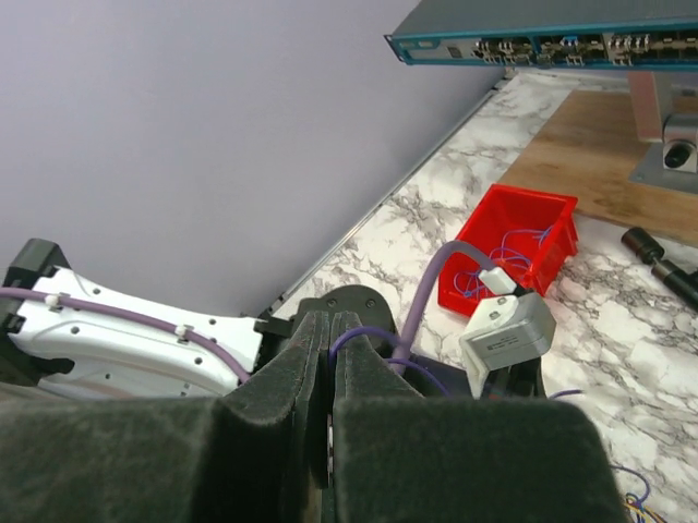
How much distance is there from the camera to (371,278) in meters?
0.723

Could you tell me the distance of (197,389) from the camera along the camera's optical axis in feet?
1.120

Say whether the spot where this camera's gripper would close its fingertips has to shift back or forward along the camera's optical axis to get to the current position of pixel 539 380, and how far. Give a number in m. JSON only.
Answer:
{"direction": "forward", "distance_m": 0.141}

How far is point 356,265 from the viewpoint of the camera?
0.760m

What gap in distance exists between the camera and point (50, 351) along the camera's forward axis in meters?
0.313

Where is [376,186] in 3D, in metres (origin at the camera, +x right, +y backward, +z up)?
(0.050, -0.863, 0.155)

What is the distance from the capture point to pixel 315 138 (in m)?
0.755

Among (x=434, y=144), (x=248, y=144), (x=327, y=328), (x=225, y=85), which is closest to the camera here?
(x=327, y=328)

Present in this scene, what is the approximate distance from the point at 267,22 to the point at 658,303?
0.641 meters

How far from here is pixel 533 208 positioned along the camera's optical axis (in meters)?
0.565

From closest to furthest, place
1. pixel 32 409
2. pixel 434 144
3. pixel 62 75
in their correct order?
pixel 32 409, pixel 62 75, pixel 434 144

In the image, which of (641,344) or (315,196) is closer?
(641,344)

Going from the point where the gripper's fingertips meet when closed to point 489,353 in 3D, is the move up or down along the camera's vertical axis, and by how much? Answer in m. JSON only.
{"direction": "down", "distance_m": 0.034}

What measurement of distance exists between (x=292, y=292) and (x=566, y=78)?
0.633 m

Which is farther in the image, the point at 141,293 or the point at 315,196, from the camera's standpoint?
the point at 315,196

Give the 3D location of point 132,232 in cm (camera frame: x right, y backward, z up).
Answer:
(-34.7, -67.3, 4.9)

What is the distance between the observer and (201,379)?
32.8 centimetres

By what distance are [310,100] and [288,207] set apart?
0.624 ft

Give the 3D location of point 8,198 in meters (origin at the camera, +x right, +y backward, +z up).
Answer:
(-0.464, -0.571, 0.088)

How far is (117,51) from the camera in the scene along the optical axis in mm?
561

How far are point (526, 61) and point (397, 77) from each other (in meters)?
0.422

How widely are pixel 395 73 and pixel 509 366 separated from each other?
64.6 cm

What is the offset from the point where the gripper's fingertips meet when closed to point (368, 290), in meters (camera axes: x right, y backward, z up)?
(0.017, -0.137, 0.002)

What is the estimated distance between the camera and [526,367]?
282mm

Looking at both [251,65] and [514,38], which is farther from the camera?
[251,65]

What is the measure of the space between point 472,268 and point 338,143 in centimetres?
34.9

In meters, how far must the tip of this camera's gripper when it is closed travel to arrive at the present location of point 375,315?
0.126
